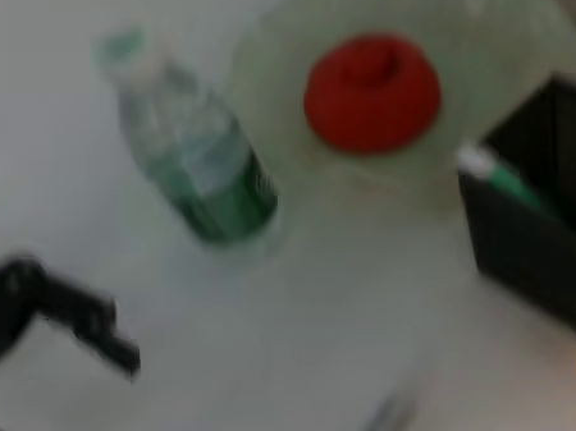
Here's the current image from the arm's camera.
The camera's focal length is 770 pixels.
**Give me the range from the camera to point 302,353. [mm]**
426

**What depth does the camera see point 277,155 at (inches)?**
20.5

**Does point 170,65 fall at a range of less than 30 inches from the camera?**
yes

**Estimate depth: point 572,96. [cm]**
36.0

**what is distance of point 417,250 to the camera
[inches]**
17.6

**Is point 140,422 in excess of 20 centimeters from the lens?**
yes

